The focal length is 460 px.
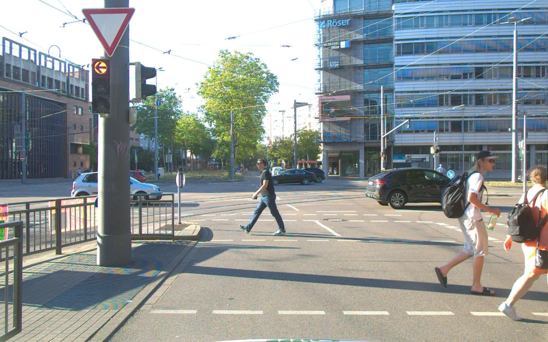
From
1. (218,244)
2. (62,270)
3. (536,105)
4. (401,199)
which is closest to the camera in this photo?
(62,270)

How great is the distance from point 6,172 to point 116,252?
67.1 metres

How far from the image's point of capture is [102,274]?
22.2 ft

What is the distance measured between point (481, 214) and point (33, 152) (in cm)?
7419

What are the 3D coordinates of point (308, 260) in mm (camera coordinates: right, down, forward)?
(512, 1505, 7915)

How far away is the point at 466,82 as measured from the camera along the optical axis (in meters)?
59.3

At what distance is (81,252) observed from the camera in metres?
8.50

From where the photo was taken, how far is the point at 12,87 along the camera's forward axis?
6872cm

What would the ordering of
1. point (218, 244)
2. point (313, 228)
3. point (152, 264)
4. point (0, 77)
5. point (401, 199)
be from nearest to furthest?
point (152, 264) < point (218, 244) < point (313, 228) < point (401, 199) < point (0, 77)

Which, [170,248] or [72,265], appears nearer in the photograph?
[72,265]

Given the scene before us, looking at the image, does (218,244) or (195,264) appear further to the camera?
(218,244)

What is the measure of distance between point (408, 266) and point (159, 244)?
494cm

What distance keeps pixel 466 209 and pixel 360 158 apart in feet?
190

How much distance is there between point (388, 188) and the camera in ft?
59.8

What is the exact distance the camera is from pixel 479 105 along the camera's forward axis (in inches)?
2327

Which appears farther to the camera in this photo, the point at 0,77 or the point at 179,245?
the point at 0,77

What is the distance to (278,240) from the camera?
9.88m

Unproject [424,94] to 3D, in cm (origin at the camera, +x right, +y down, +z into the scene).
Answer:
(1902, -916, 5987)

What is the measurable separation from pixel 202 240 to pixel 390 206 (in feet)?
32.2

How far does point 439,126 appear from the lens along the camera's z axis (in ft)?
197

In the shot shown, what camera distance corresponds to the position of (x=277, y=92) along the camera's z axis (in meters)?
74.4

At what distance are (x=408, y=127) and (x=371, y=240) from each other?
5262 centimetres

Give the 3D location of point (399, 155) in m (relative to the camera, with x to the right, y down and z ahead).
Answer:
(16.42, -1.68, 62.70)
